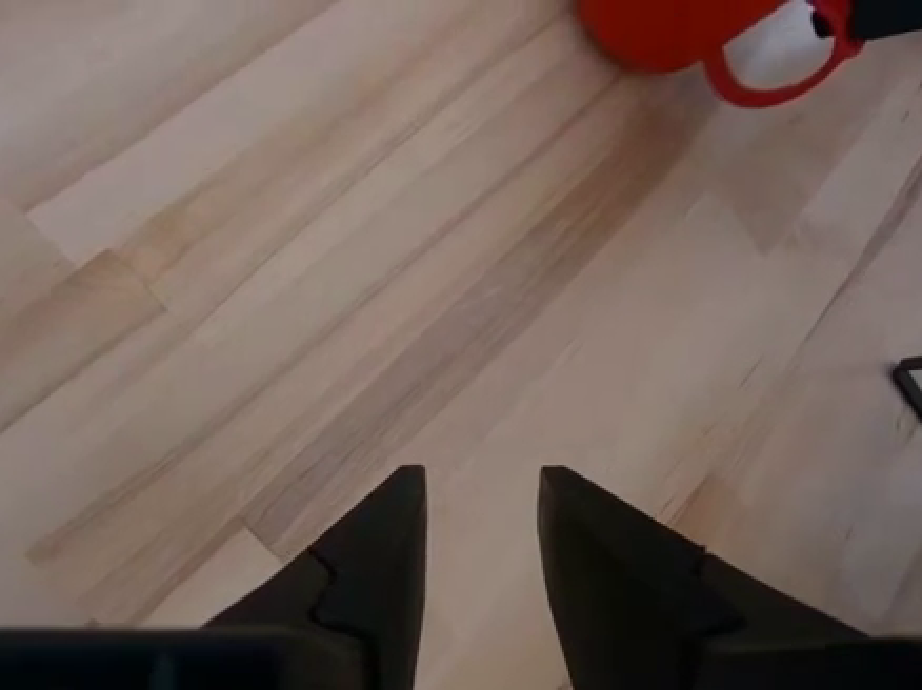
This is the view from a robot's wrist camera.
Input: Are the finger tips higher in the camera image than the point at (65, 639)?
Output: yes
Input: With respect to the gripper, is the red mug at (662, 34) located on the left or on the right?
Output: right
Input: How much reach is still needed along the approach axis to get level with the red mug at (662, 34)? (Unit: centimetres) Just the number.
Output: 23.7
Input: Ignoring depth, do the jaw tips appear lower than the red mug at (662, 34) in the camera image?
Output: yes
